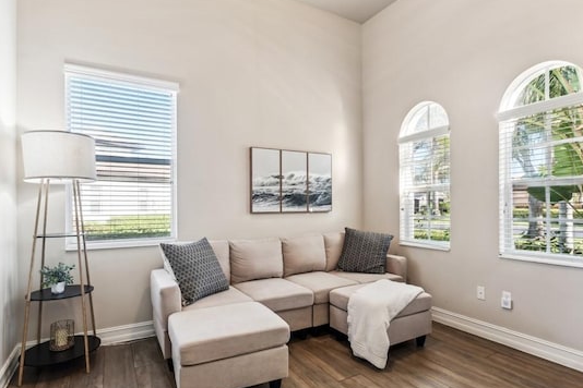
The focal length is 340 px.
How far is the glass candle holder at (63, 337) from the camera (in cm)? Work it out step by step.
Opposite edges: (61, 319), (61, 351)
True span ≈ 23.7 cm
Span in the image = 351 − 319 = 32 px
Depth = focal length × true span ÷ span in the image = 340 × 23.7 ÷ 32 = 251.8 cm
